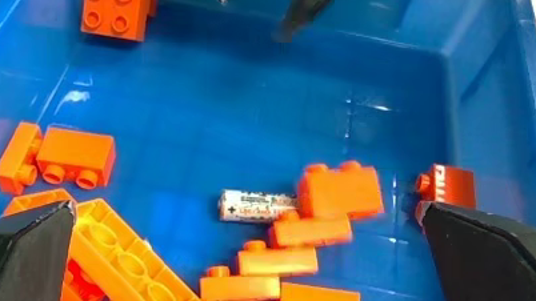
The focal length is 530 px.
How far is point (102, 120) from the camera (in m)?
0.254
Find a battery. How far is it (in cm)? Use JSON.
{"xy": [238, 205], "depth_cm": 21.7}
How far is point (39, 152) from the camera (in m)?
0.223
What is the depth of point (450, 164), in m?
0.249
